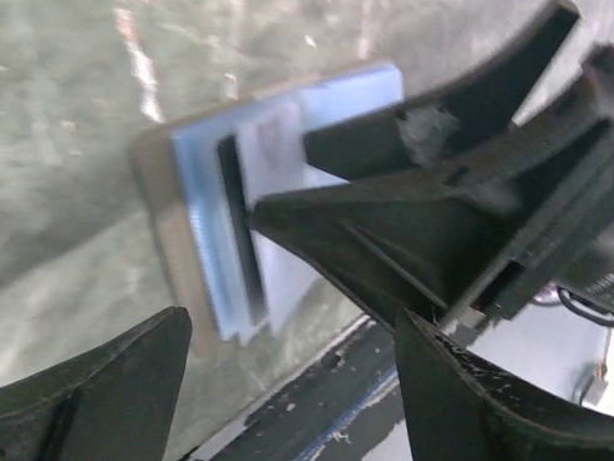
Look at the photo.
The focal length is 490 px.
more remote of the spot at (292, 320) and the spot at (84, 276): spot at (292, 320)
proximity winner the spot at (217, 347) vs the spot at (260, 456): spot at (217, 347)
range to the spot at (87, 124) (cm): 17.0
